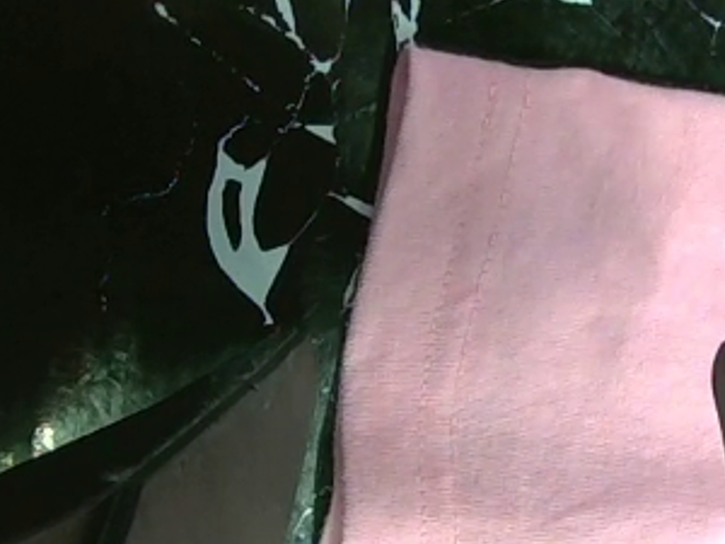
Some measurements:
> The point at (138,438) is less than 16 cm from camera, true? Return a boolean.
True
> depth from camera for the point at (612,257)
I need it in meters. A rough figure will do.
0.16 m
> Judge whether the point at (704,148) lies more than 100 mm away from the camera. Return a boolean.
True
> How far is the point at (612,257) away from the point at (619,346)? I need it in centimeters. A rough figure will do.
2 cm
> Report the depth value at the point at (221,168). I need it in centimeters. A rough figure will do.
15 cm
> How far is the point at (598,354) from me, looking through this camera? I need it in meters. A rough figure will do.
0.17 m
